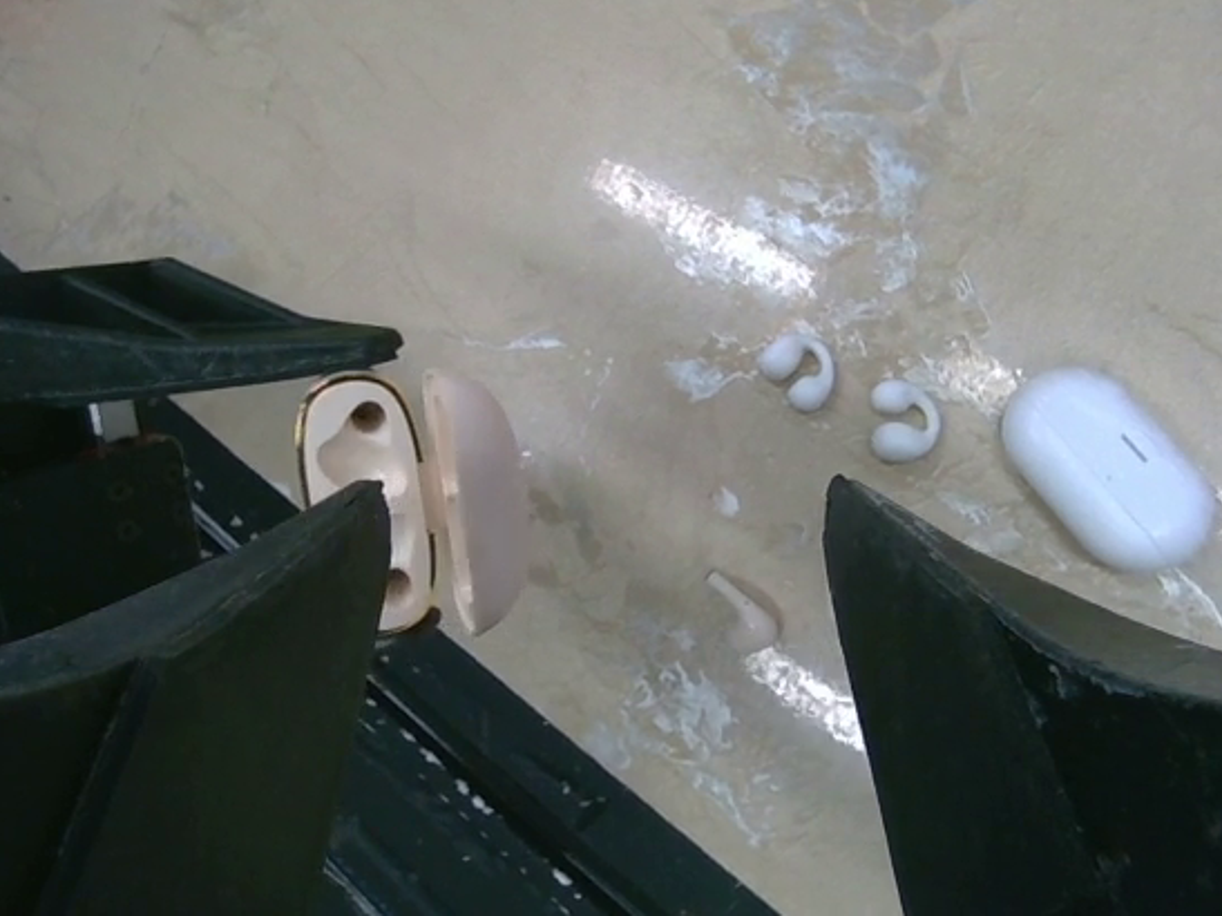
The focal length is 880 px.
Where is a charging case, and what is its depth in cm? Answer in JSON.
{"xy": [452, 485], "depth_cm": 16.7}
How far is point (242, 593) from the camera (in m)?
0.092
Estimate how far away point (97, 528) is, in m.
0.204
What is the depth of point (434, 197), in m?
0.383
